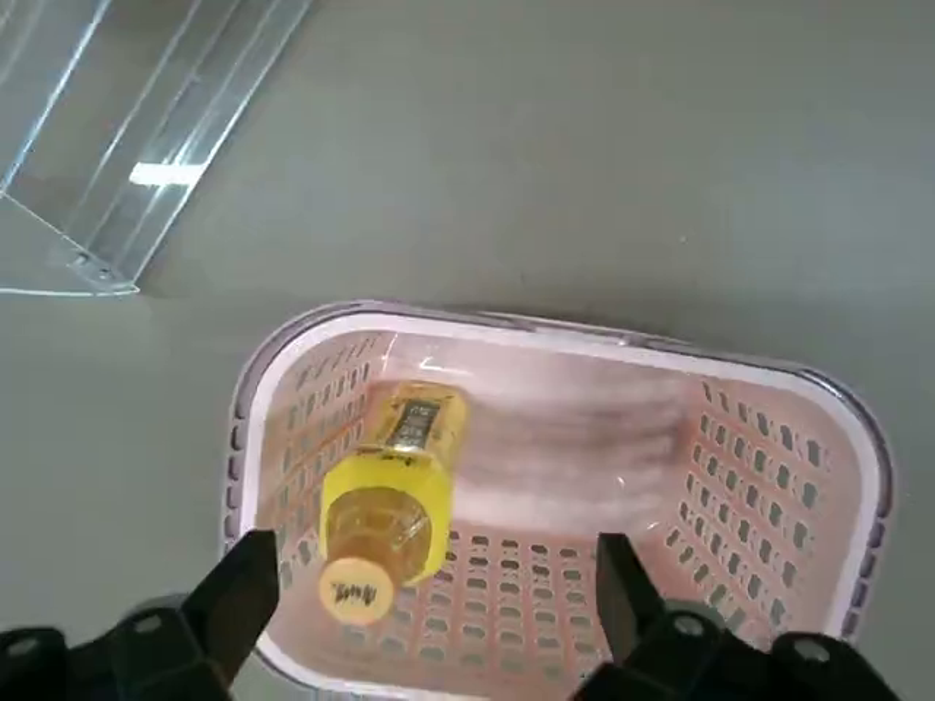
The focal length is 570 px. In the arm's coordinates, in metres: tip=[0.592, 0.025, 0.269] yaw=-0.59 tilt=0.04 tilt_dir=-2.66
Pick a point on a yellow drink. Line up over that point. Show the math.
Yellow drink: at (387, 489)
Where the gripper would land: (471, 370)
Gap right in the picture ≈ -0.031 m
Gap up in the picture ≈ -0.023 m
Picture right, in the arm's axes = (cos(yaw), sin(yaw)) = (cos(-0.59), sin(-0.59)) = (0.831, -0.556)
Picture up, in the arm's axes = (-sin(yaw), cos(yaw)) = (0.556, 0.831)
Move = gap right · picture right + gap up · picture up = -0.031 · (0.831, -0.556) + (-0.023) · (0.556, 0.831) = (-0.039, -0.002) m
Goal = tip + move = (0.592, 0.025) + (-0.039, -0.002) = (0.553, 0.023) m
Distance to move = √((-0.039)² + (-0.002)²) = 0.039 m
Lined up before the move (within 0.02 m)? 0.039 ≥ 0.02, so no
